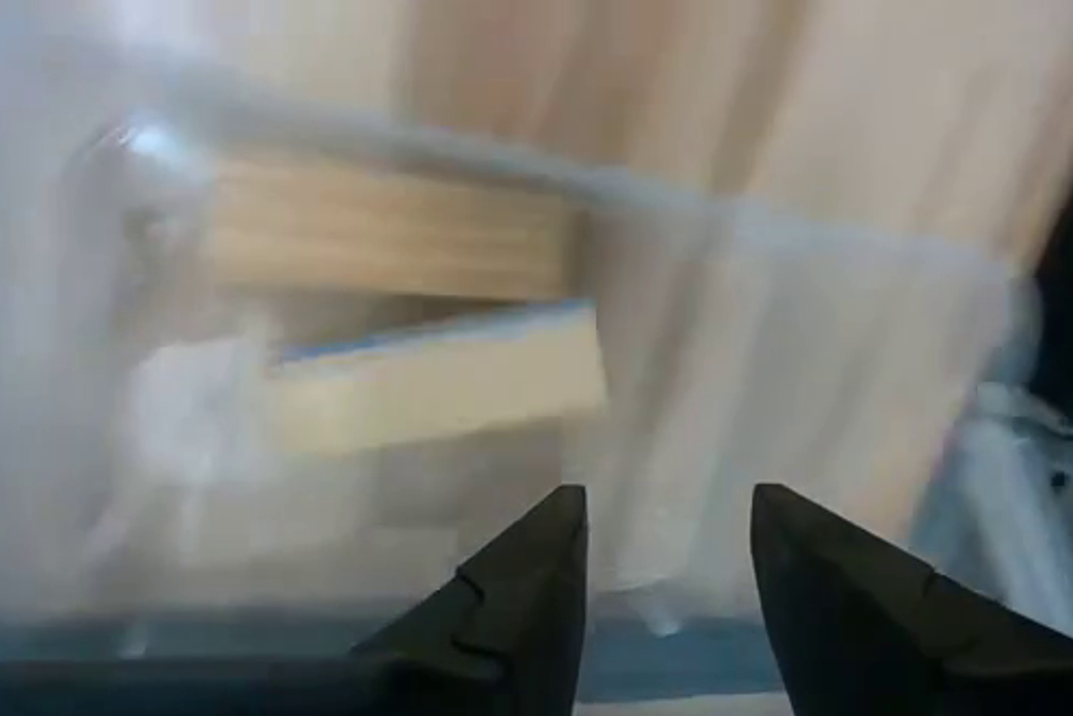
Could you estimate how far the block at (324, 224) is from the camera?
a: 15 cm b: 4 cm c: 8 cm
a: 15 cm
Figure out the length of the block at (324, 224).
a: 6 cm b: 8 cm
b: 8 cm
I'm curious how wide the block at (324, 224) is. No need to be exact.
3 cm
